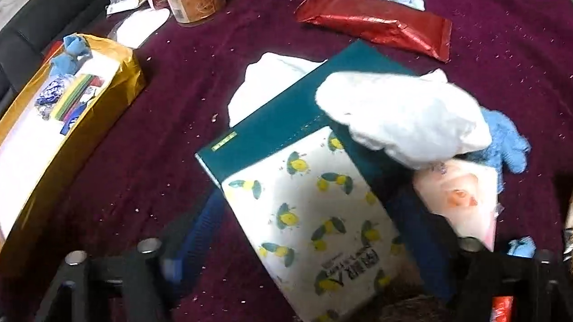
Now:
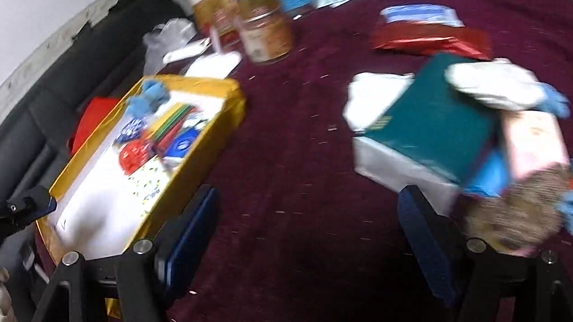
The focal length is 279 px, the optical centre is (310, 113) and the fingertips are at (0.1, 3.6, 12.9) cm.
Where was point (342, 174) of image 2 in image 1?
[198, 180]
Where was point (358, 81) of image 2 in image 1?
[257, 64]
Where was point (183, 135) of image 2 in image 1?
[76, 111]
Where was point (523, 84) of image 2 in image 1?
[442, 123]
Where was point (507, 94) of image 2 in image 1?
[399, 140]
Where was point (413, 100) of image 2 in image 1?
[272, 117]
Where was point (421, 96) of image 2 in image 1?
[283, 113]
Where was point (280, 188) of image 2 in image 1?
[141, 182]
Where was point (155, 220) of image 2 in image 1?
[38, 197]
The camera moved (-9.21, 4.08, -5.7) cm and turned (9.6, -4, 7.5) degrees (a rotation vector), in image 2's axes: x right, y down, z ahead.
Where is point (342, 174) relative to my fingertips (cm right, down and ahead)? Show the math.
Same point in image 1: (198, 180)
Lens distortion: small
Corrected for the turn = (198, 180) rotated by (-9.6, 4, -7.5) degrees = (227, 243)
Disparity in x = 227 - 342 = -115 px
Pixels from centre = 227 - 310 = -83 px
Depth = (focal length · move right - pixels from centre · move ahead) / disparity = (279 · (-9.21) - (-83) · (-5.7)) / (-115) = (-2569.59 - 473.1) / (-115) = -3042.69 / (-115) = 26.5 cm
Right of the camera = (x - centre x) · depth / focal length = (342 - 310) · 26.5 / 279 = 3.0 cm
Down from the camera = (y - centre y) · depth / focal length = (174 - 113) · 26.5 / 279 = 5.8 cm
Offset = (right, down, depth) - fingertips = (3.0, 5.8, 26.5) - (0.1, 3.6, 12.9) = (2.9, 2.2, 13.6) cm
Would the fingertips close on that exact spot? no
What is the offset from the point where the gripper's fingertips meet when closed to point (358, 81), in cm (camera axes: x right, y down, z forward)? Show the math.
Same point in image 1: (257, 64)
Lens distortion: small
Corrected for the turn = (257, 64) rotated by (-9.6, 4, -7.5) degrees = (275, 117)
Disparity in x = 275 - 358 = -83 px
Pixels from centre = 275 - 310 = -35 px
Depth = (focal length · move right - pixels from centre · move ahead) / disparity = (279 · (-9.21) - (-35) · (-5.7)) / (-83) = (-2569.59 - 199.5) / (-83) = -2769.09 / (-83) = 33.4 cm
Right of the camera ≈ 5.9 cm
Down from the camera ≈ -3.8 cm
Offset = (right, down, depth) - fingertips = (5.9, -3.8, 33.4) - (0.1, 3.6, 12.9) = (5.8, -7.4, 20.5) cm
Would the fingertips close on that exact spot? no
